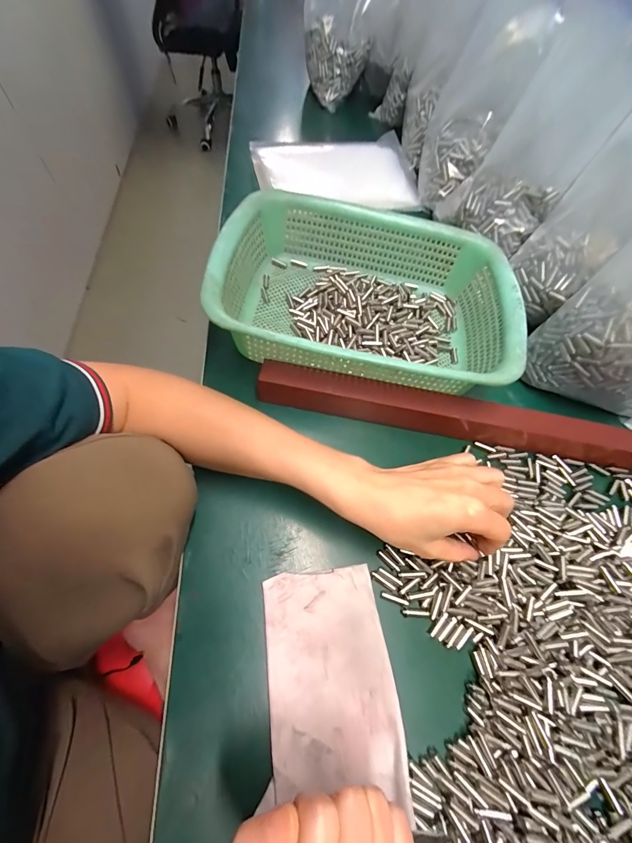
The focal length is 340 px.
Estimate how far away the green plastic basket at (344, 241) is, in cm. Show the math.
Edges: (204, 272), (527, 325)
True size ≈ 34.4 cm
Size in pixels = sqrt((527 - 204)^2 + (325 - 272)^2) = 327 px
Distance = focal length * true size / size in pixels = 340 * 34.4 / 327 = 35.8 cm
